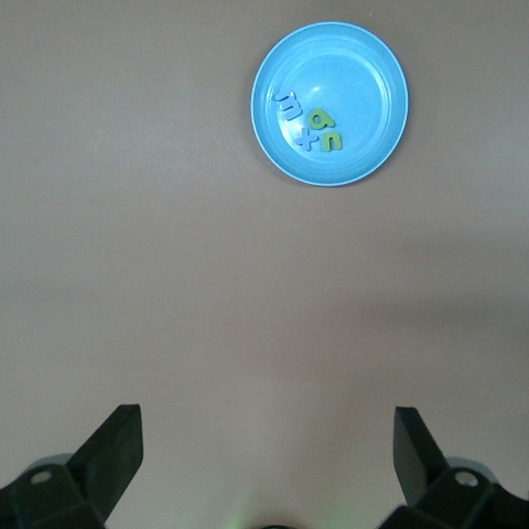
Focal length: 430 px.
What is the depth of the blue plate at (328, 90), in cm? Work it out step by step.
Real size ≈ 20.0 cm
Edges: (272, 161), (387, 46)
Size in pixels = sqrt((387 - 272)^2 + (161 - 46)^2) = 163 px
Distance = focal length * real size / size in pixels = 430 * 20.0 / 163 = 52.8 cm
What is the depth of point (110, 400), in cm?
66.8
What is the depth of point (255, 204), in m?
0.59
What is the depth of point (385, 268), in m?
0.60
